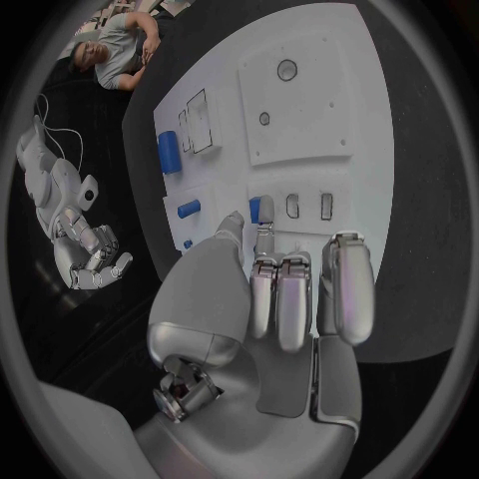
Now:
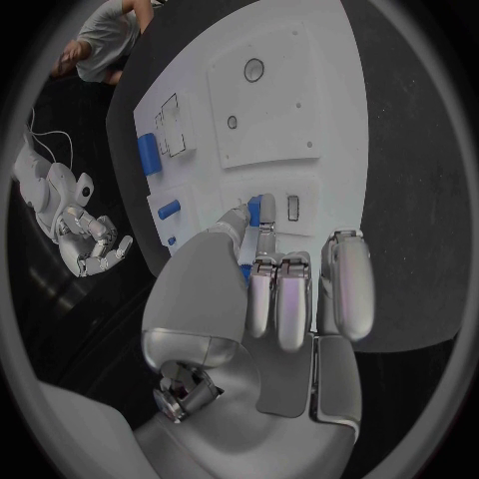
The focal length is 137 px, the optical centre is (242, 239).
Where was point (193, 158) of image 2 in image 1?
[218, 156]
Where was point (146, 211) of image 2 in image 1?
[160, 213]
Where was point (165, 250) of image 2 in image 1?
[177, 256]
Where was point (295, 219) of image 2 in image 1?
[328, 217]
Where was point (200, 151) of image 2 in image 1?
[226, 149]
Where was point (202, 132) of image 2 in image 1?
[229, 129]
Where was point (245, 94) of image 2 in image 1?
[278, 92]
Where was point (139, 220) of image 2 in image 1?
[151, 223]
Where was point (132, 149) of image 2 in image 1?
[149, 149]
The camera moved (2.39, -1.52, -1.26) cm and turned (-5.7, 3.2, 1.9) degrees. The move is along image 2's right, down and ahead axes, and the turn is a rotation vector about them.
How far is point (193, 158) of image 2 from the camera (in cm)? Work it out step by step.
Same point in image 1: (218, 156)
Lens distortion: too large to triangulate
Depth ≈ 17.5 cm
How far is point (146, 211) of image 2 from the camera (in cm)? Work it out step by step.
Same point in image 1: (160, 213)
Lens distortion: too large to triangulate
Depth ≈ 30.0 cm
